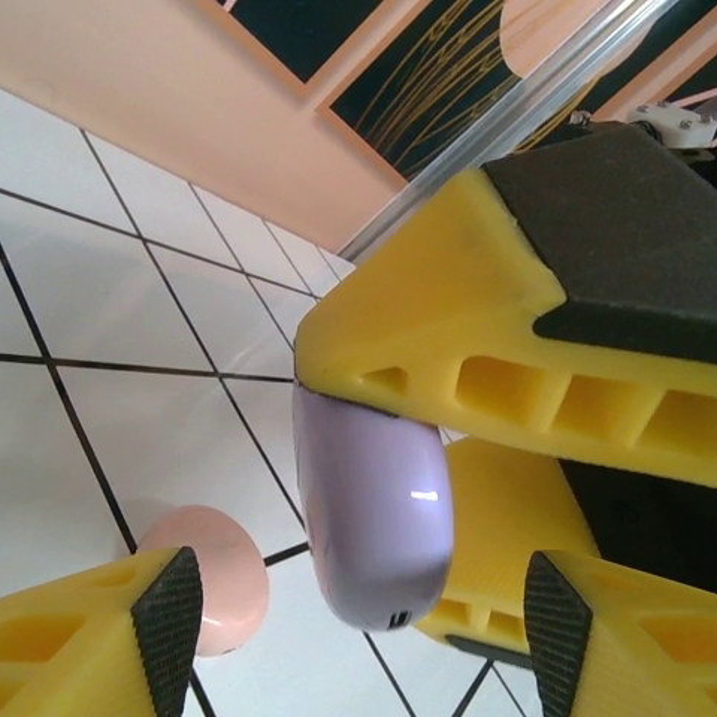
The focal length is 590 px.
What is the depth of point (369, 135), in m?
0.611
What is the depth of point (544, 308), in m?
0.067
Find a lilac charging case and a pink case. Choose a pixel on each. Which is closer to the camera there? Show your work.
Lilac charging case: at (372, 510), depth: about 8.3 cm
Pink case: at (217, 575), depth: about 19.0 cm
Compare the depths: 8.3 < 19.0
Closer: lilac charging case
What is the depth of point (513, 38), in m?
0.610
